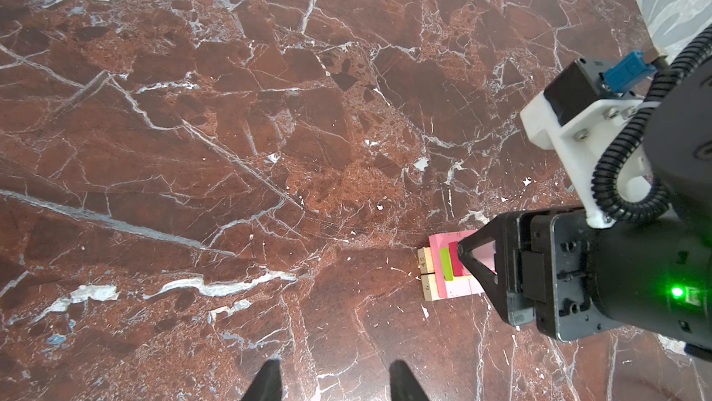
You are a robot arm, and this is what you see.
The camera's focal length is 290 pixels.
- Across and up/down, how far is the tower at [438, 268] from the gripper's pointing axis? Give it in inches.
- Right: 4.1 inches; down: 3.7 inches
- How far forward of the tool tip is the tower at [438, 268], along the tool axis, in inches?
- Approximately 7.1 inches
